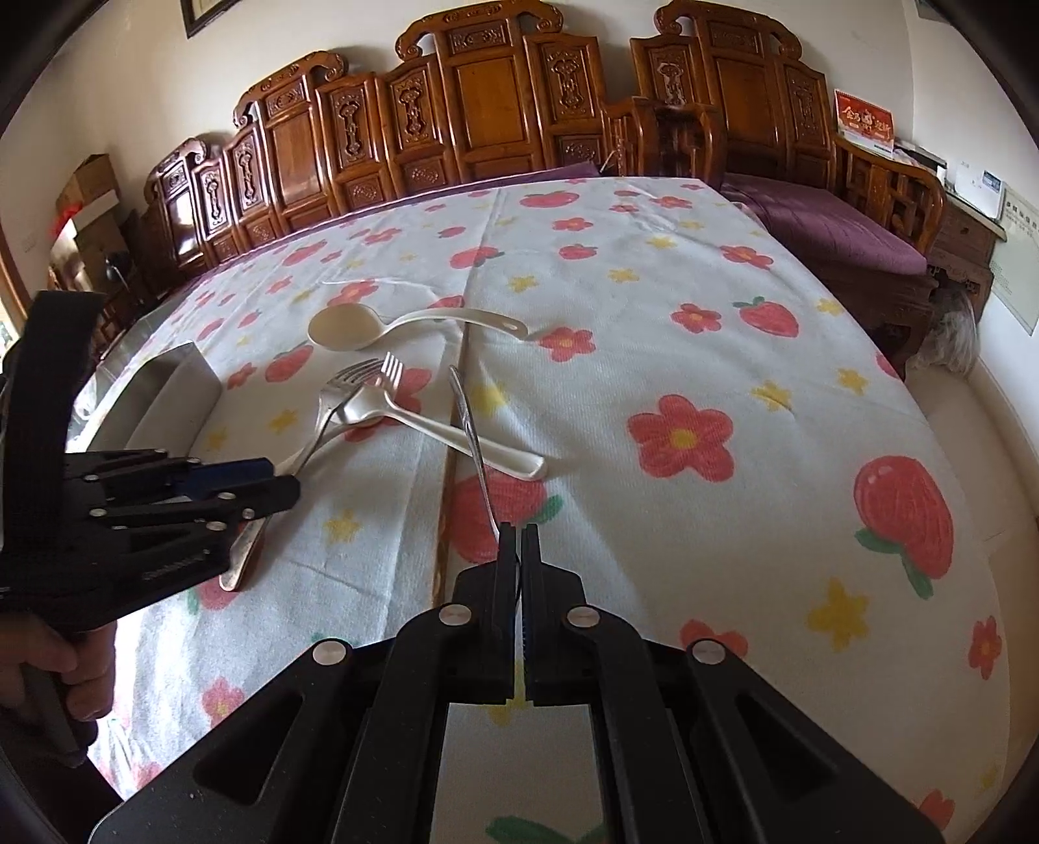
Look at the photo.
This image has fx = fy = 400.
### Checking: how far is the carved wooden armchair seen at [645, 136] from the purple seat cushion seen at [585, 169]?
47.3 centimetres.

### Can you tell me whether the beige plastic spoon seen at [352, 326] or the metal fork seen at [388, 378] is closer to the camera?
The metal fork.

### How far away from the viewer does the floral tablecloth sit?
17.2 centimetres.

